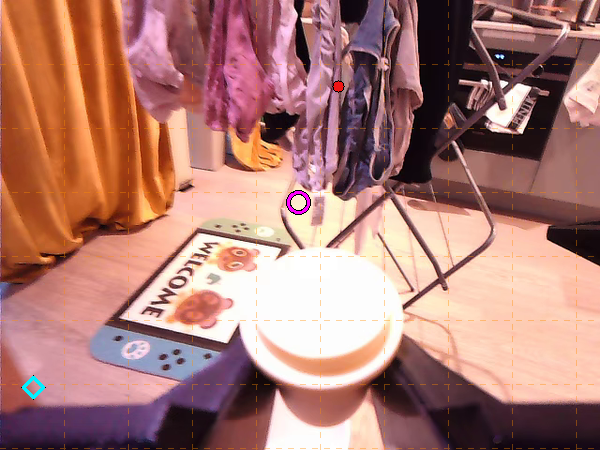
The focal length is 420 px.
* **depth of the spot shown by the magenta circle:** 2018 millimetres
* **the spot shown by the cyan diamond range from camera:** 1119 millimetres
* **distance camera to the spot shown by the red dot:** 514 millimetres
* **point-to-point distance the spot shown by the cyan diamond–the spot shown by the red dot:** 1134 millimetres
